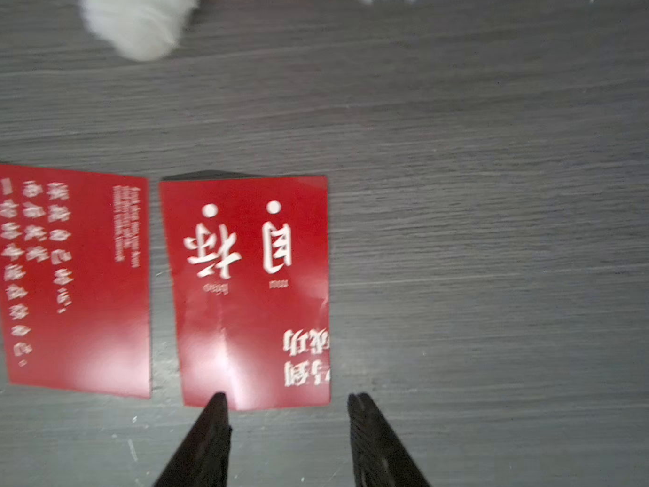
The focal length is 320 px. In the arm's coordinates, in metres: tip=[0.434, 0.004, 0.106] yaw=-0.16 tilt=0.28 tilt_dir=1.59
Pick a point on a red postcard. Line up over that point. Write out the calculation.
Red postcard: at (67, 221)
Going straight down, the gripper lands at: (309, 285)
Error right in the picture ≈ -0.145 m
Error up in the picture ≈ 0.034 m
Picture right, in the arm's axes = (cos(yaw), sin(yaw)) = (cos(-0.16), sin(-0.16)) = (0.987, -0.159)
Picture up, in the arm's axes = (-sin(yaw), cos(yaw)) = (0.159, 0.987)
Move = error right * picture right + error up * picture up = -0.145 * (0.987, -0.159) + 0.034 * (0.159, 0.987) = (-0.138, 0.057) m
Goal = tip + move = (0.434, 0.004) + (-0.138, 0.057) = (0.296, 0.061) m
Length of the move = sqrt((-0.138)^2 + 0.057^2) = 0.149 m
Already lined up (within 0.02 m)? 0.149 >= 0.02, so no
